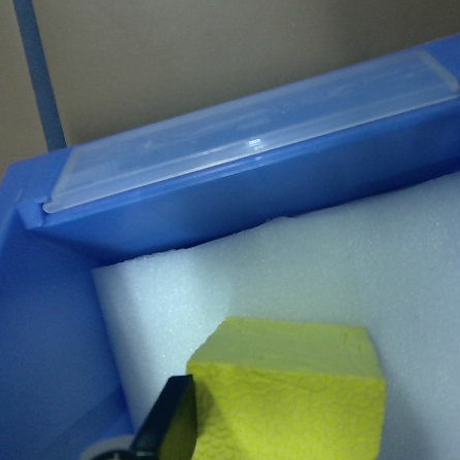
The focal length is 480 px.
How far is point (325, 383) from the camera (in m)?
0.141
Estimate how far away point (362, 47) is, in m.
0.230
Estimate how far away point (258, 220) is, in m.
0.204
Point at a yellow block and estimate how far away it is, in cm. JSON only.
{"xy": [289, 390], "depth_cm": 14.1}
